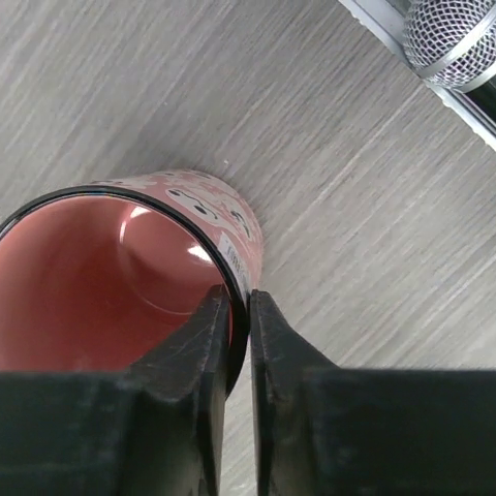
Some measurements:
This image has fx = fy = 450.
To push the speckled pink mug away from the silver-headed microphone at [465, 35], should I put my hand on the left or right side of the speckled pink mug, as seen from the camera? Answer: Right
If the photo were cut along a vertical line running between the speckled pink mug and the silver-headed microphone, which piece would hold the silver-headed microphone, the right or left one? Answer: Right
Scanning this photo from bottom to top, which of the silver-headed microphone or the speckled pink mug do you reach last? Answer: The silver-headed microphone
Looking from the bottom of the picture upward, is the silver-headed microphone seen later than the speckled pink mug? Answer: Yes
